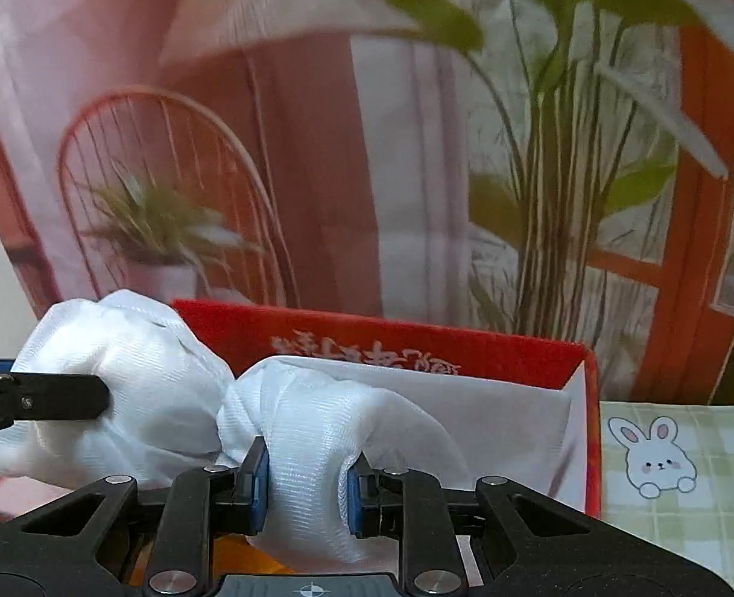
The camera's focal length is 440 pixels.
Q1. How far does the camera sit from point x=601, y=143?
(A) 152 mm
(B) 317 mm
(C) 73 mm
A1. B

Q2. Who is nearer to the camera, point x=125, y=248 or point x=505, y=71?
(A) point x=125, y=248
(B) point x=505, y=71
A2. B

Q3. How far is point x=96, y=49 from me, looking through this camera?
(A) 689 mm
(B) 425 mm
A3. B

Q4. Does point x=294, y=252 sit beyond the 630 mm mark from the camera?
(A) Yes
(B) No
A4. B

